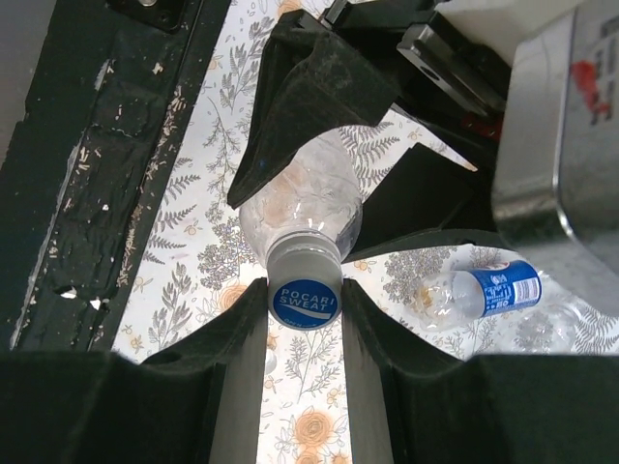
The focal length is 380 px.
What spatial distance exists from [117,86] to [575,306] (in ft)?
2.045

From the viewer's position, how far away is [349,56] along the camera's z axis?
80mm

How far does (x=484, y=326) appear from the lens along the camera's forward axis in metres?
0.482

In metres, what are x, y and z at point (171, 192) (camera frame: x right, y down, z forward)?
(-0.141, -0.044, 0.388)

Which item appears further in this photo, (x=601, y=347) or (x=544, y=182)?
(x=601, y=347)

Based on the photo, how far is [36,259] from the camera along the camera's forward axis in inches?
14.28

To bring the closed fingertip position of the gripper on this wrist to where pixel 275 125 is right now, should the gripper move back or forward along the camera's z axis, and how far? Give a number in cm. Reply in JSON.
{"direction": "back", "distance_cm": 2.5}

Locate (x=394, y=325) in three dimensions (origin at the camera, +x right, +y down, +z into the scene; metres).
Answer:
(0.022, 0.023, 0.097)

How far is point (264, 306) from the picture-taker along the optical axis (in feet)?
0.357

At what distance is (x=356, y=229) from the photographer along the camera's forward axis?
7.36 inches

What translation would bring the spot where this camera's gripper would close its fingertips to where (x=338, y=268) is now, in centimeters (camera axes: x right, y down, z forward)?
(1.3, -0.6, 0.2)

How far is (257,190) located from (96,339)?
1.039ft

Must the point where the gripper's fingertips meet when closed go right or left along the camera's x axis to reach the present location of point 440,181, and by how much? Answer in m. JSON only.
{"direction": "right", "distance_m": 0.059}

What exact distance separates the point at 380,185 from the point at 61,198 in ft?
1.060

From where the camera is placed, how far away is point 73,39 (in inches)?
14.23

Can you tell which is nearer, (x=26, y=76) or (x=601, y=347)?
(x=26, y=76)

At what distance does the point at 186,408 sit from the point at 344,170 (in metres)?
0.158

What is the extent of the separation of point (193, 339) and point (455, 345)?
453 millimetres

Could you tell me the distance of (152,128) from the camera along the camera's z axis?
0.387 m

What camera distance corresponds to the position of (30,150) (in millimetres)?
358

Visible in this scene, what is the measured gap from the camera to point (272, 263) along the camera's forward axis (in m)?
0.153

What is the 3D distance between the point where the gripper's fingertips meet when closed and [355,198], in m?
0.058

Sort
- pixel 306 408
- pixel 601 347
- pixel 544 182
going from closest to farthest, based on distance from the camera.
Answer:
pixel 544 182 < pixel 306 408 < pixel 601 347

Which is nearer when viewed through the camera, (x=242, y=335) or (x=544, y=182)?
(x=544, y=182)

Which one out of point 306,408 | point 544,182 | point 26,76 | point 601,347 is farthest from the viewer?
point 601,347

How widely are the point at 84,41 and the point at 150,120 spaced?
0.304 ft

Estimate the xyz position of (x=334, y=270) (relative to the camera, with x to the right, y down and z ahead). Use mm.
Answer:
(9, 13, 147)
